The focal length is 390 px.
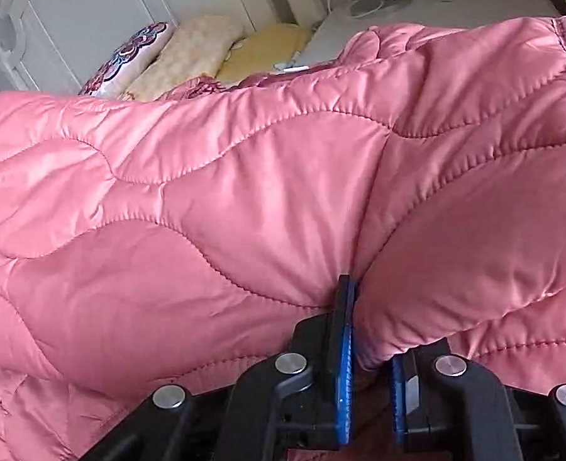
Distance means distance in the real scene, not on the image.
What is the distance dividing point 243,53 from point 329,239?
872 mm

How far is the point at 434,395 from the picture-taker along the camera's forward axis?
0.234 ft

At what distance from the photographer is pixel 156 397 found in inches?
2.94

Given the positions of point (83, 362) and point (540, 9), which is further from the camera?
point (540, 9)

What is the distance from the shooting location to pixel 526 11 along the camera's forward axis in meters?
0.503

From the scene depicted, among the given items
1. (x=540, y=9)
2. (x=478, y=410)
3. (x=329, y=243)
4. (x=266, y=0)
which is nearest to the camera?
(x=478, y=410)

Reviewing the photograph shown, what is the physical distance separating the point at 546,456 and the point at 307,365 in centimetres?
5.4

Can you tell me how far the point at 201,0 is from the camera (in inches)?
36.98

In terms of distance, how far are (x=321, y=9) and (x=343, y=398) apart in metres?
0.997

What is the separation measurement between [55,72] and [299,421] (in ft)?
5.495

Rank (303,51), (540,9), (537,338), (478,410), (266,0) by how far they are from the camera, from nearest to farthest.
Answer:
(478,410)
(537,338)
(540,9)
(303,51)
(266,0)

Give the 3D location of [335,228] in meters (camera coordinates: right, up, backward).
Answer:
(0.016, 0.000, -0.122)

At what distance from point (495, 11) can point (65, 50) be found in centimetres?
140.7

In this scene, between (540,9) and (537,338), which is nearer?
(537,338)

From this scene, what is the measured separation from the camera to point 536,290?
0.245 feet

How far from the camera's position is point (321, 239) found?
0.401 ft

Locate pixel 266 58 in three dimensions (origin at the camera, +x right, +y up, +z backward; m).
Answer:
(-0.049, 0.376, -0.812)

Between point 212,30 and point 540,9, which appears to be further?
point 212,30

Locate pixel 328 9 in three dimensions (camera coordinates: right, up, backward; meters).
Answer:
(0.096, 0.558, -0.877)

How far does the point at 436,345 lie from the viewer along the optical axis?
0.279ft

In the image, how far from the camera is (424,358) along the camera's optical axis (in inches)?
3.18

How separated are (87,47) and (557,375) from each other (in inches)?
58.80

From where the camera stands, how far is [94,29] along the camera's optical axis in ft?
3.594
